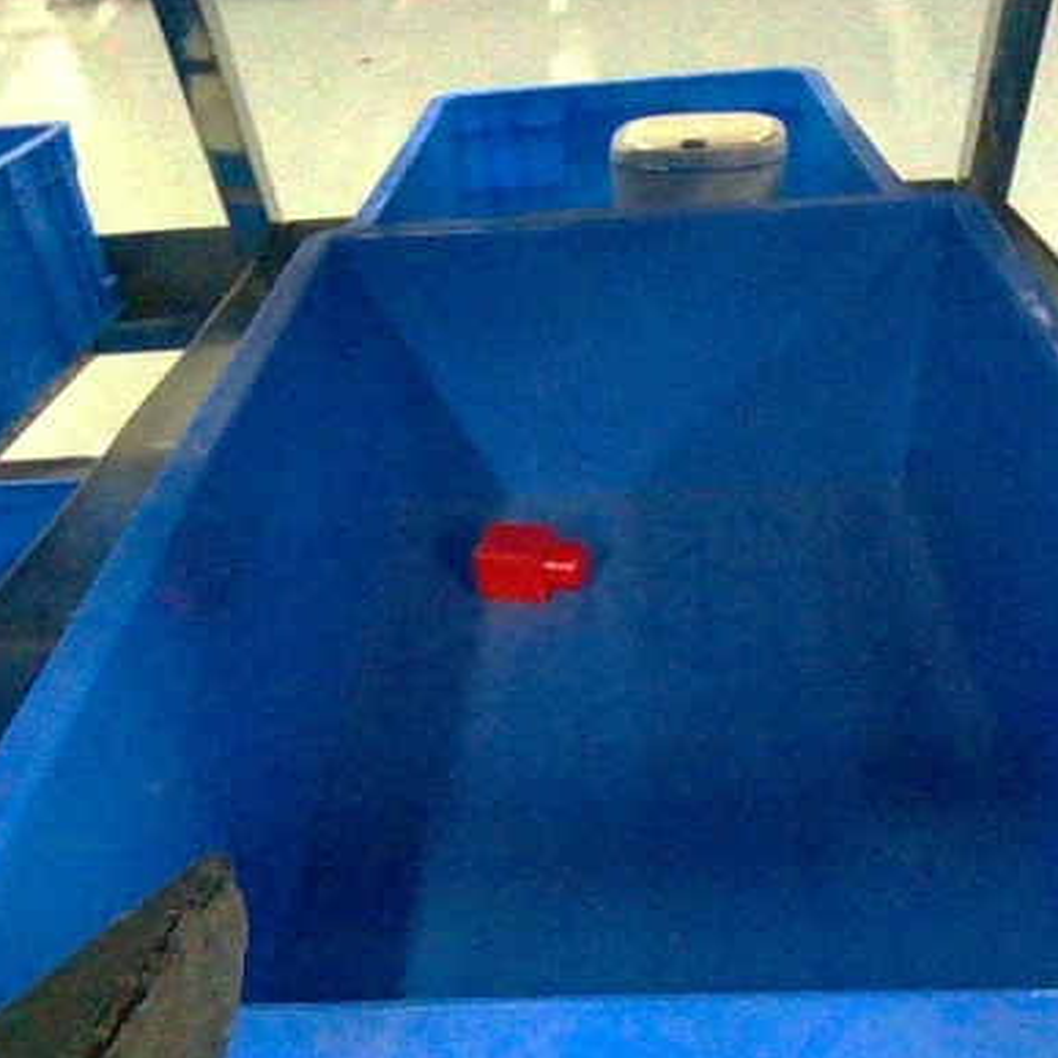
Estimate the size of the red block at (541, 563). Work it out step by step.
Physical size: about 6.4 cm
Edge pixels: (472, 563), (590, 563)
Size in pixels = 590 - 472 = 118 px
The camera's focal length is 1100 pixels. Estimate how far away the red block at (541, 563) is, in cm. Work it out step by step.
Depth = focal length * physical size / size in pixels = 1100 * 6.4 / 118 = 59.7 cm
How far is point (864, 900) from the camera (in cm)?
44.5
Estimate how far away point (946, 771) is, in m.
0.491
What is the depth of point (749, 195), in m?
0.813
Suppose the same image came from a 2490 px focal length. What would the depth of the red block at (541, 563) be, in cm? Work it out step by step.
Depth = focal length * physical size / size in pixels = 2490 * 6.4 / 118 = 135.1 cm
